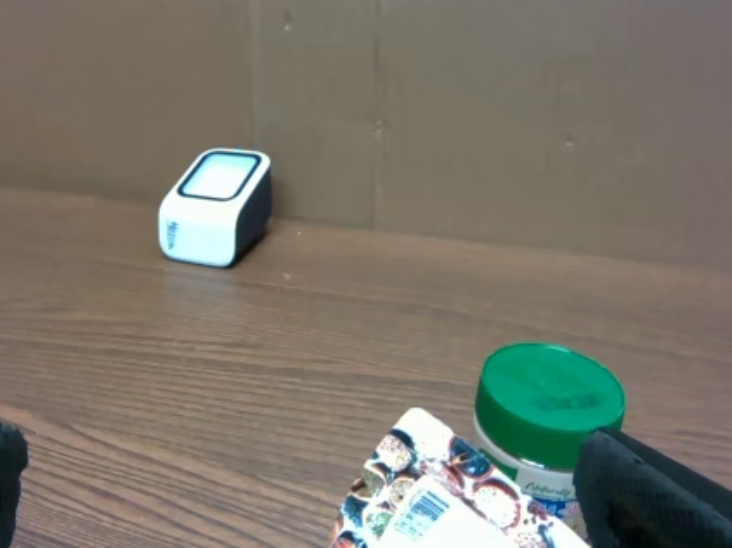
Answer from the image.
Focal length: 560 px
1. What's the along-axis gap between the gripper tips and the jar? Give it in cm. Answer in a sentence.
Moving straight along its axis, the tool tip reaches the level of the jar after 13.8 centimetres.
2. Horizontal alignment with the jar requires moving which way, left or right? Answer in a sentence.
Measured against the claw, the jar lies right.
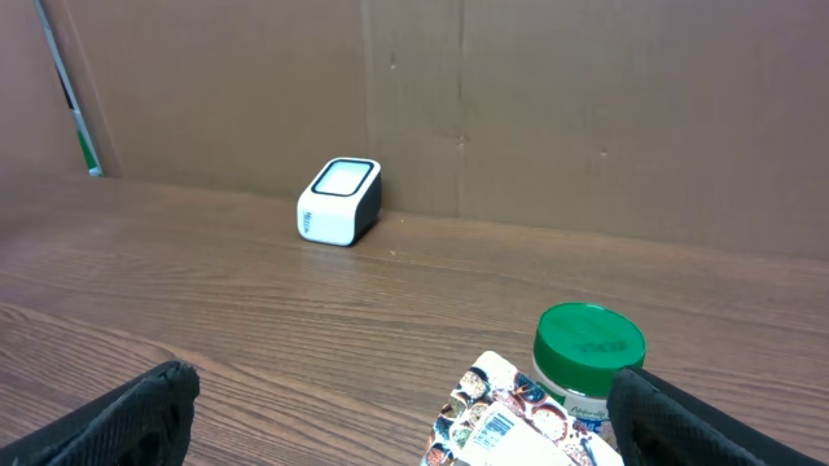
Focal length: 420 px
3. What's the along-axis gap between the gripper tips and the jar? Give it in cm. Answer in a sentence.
Moving straight along its axis, the tool tip reaches the level of the jar after 13.8 centimetres.
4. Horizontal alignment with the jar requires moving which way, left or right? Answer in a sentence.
Measured against the claw, the jar lies right.
